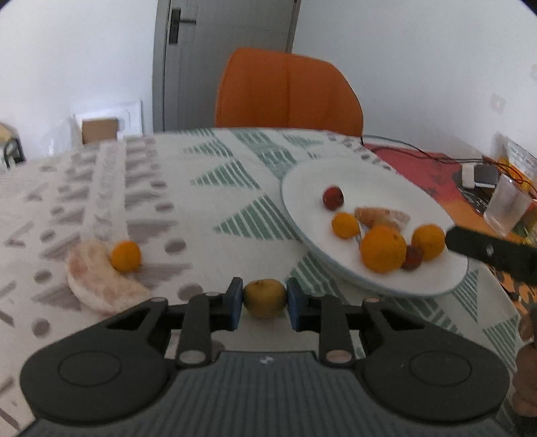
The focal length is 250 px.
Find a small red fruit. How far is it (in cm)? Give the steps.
Location: (332, 196)
Edge pixels: (322, 201), (343, 194)
Size in pixels = sqrt((343 - 322)**2 + (201 - 194)**2) = 22 px
Real size ~ 2.3 cm
Distance from the camera = focal length * real size / size in pixels = 250 * 2.3 / 22 = 26.1 cm
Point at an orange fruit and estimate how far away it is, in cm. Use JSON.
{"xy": [383, 248], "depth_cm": 18.3}
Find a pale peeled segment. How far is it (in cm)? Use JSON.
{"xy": [94, 281], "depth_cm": 13.9}
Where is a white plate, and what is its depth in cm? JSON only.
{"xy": [364, 184], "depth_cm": 28.4}
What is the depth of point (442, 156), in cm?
59.9
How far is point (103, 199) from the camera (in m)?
0.222
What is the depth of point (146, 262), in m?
0.178
